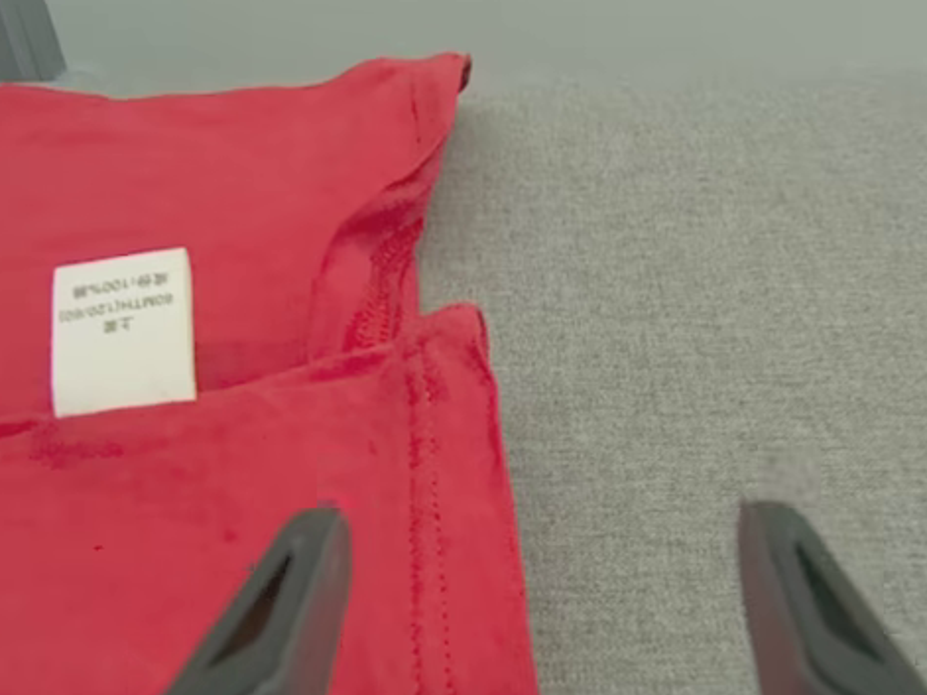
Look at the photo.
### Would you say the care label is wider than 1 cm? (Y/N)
Y.

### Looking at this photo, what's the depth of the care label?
Looks like 18.9 cm.

